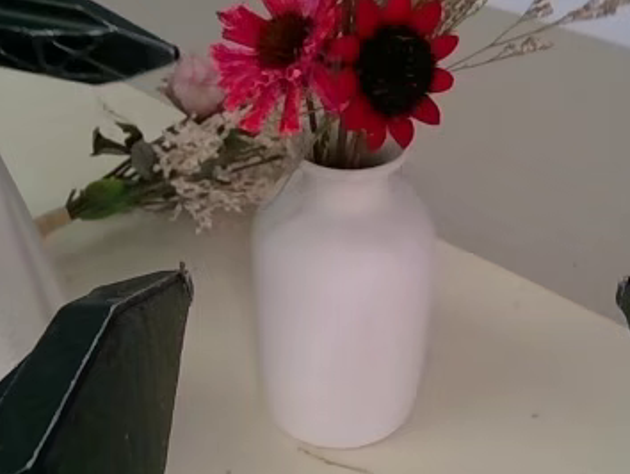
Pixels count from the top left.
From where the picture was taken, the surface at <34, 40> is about 21.9 cm away.
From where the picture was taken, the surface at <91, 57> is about 22.1 cm away.
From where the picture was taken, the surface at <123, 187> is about 41.0 cm away.
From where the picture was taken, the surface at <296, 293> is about 27.4 cm away.
